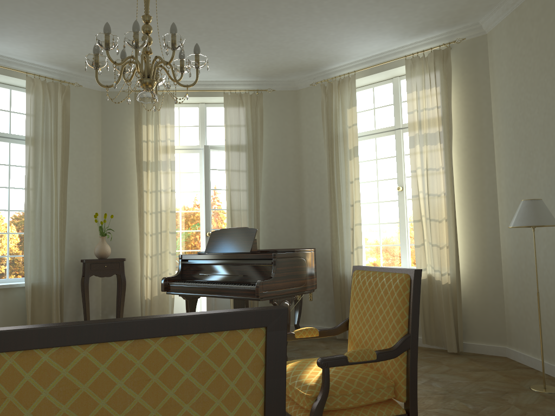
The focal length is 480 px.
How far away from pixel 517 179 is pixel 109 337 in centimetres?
472

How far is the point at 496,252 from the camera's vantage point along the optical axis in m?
5.14

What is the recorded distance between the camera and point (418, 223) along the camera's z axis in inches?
218

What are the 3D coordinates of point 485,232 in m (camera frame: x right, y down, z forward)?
(2.26, 0.27, 5.22)

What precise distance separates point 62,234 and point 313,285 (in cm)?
333

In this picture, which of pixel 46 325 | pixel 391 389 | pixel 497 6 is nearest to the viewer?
pixel 46 325

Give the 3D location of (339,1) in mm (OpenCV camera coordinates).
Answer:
(609, -2028, 4714)

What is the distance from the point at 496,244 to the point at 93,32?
16.1 feet

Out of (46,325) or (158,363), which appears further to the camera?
(158,363)

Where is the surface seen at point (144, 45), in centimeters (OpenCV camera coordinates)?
(-74, -91, 269)

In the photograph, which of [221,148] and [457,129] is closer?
[457,129]

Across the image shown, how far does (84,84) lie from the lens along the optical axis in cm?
664

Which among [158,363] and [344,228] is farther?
[344,228]

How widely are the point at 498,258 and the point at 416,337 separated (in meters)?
3.17

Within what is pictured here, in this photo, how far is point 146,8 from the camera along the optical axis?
2998mm

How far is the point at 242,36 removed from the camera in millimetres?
5426

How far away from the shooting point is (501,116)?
5042 millimetres

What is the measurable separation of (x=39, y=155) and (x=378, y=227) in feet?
14.5

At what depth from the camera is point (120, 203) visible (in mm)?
6741

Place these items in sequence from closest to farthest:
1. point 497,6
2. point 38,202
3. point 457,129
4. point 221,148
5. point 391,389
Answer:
1. point 391,389
2. point 497,6
3. point 457,129
4. point 38,202
5. point 221,148

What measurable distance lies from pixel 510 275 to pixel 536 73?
78.9 inches

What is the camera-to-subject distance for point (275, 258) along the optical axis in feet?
15.1

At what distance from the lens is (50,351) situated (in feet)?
3.05
